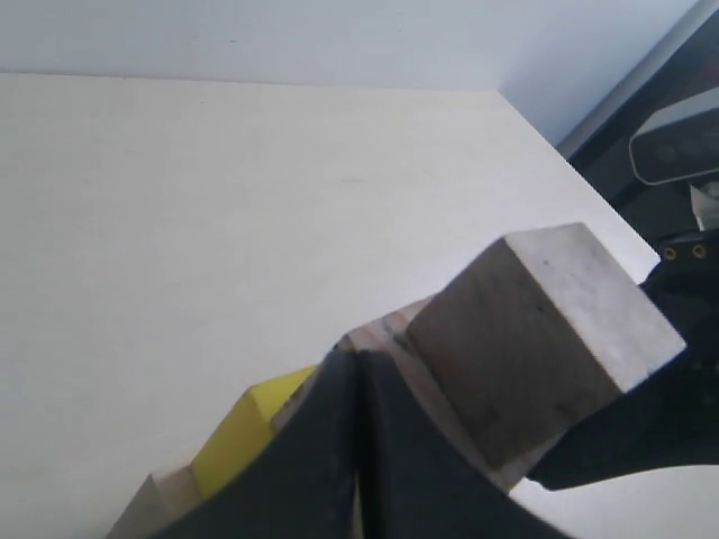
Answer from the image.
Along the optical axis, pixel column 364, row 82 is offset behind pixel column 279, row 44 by 13.1 centimetres.
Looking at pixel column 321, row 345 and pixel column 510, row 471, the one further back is pixel column 321, row 345.
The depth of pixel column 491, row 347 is 12.6 centimetres.
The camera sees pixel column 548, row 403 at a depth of 11.8 centimetres.
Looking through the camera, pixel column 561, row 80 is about 101.4 centimetres away.
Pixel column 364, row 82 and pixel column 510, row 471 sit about 58.3 centimetres from each other.
